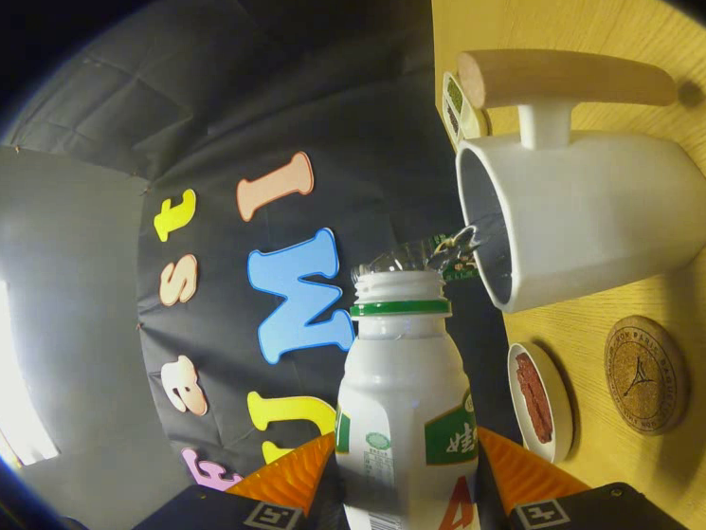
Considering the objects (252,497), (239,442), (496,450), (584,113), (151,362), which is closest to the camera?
(252,497)

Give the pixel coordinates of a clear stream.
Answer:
(443, 249)

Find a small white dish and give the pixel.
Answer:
(540, 401)

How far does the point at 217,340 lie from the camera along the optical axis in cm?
88.7

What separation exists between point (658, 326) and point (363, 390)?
0.16 meters

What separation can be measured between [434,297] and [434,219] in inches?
27.19

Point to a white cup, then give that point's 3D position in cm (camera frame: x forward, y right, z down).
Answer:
[595,219], at (6.9, 6.8, -1.8)

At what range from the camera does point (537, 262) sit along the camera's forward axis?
0.07m

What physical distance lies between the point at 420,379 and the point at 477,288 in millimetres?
640

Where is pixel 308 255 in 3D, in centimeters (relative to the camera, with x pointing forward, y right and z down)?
(84.7, -12.3, -3.2)

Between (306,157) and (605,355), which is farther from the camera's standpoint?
(306,157)

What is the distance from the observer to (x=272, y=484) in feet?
0.26

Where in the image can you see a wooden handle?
(566, 78)

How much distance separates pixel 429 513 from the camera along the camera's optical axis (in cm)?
7.3

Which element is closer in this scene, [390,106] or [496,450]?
[496,450]

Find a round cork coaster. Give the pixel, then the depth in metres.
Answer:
(644,374), 0.108 metres

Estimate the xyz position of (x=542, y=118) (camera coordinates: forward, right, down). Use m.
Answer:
(0.066, 0.049, -0.050)

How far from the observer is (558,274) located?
0.244ft

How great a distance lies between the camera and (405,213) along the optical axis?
786 mm

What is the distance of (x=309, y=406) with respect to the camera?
29.34 inches

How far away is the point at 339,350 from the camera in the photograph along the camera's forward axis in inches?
29.82

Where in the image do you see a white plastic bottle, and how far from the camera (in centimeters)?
[405, 428], 8.4 centimeters

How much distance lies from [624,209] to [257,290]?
891 millimetres
